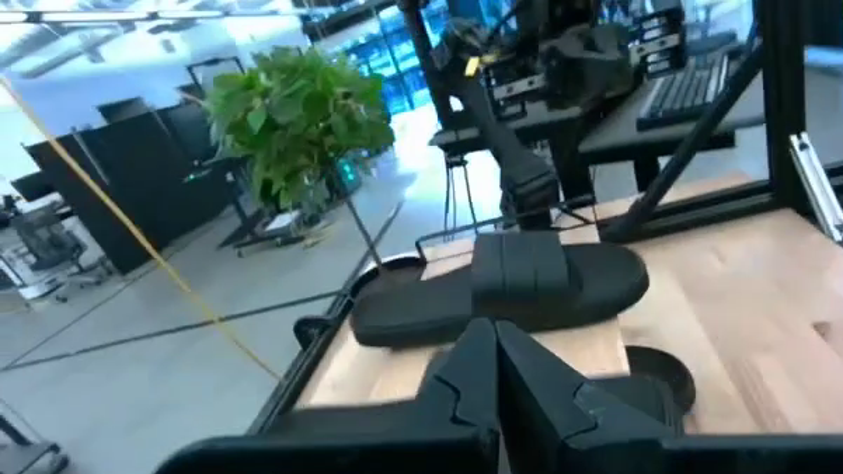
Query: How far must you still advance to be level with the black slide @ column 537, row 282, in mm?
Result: 223 millimeters forward.
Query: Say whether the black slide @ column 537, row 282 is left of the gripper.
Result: no
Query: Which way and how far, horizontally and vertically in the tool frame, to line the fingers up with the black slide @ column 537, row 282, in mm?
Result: 54 millimeters right; 81 millimeters down.
